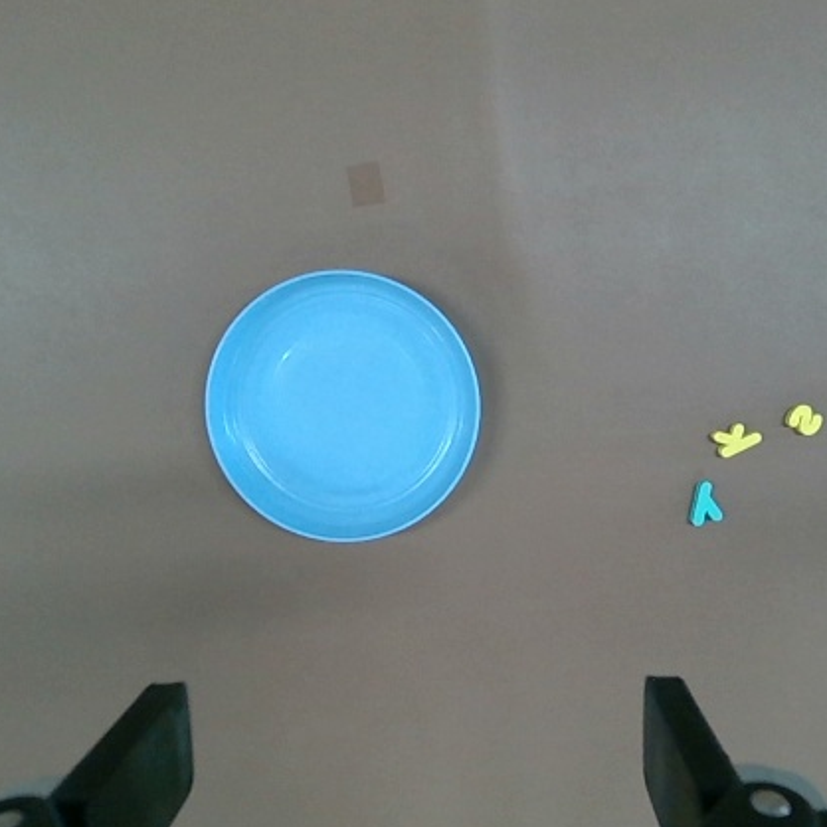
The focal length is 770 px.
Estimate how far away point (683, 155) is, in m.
0.567
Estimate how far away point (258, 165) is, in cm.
55.5
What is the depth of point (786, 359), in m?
0.587
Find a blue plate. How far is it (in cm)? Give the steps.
Position in the image: (341, 376)
Endpoints: (206, 406), (479, 406)
Apparent size = 479 - 206 = 273 px
Actual size: about 19.8 cm
Depth = focal length * actual size / apparent size = 770 * 19.8 / 273 = 55.8 cm
